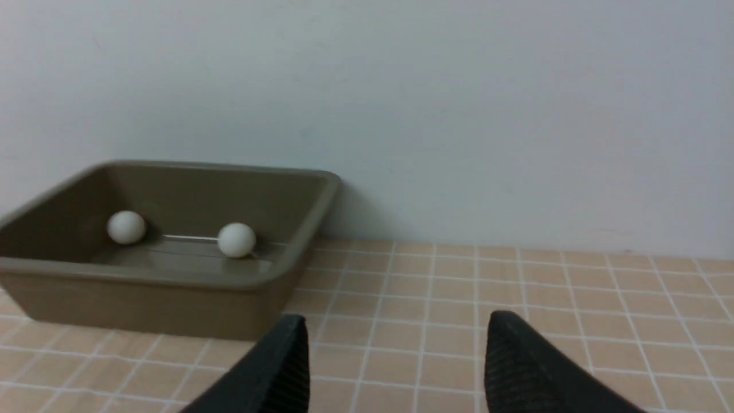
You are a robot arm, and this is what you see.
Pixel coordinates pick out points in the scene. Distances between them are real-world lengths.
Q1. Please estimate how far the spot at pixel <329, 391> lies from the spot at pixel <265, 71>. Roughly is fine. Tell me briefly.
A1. Close to 0.34m.

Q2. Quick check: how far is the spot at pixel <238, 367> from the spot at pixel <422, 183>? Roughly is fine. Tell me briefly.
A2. Around 0.52m, point to point.

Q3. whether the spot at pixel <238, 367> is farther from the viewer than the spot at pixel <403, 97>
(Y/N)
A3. N.

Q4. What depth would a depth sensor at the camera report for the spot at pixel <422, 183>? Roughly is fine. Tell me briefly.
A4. 0.60m from the camera.

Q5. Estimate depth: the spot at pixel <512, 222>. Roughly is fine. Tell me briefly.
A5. Somewhere near 0.61m.

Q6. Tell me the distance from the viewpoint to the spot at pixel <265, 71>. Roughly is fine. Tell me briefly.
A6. Looks like 0.56m.

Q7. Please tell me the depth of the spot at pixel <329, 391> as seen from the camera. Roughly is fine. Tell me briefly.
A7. Roughly 0.42m.

